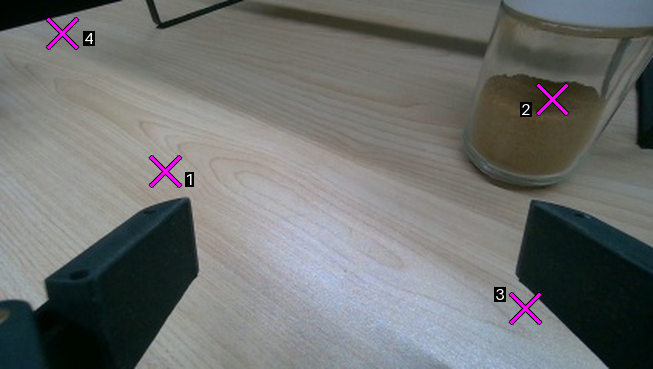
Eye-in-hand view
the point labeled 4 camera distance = 401 mm
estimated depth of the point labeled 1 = 215 mm
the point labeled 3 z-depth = 146 mm
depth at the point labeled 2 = 163 mm
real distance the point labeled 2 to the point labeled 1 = 223 mm
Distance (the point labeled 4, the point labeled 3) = 534 mm
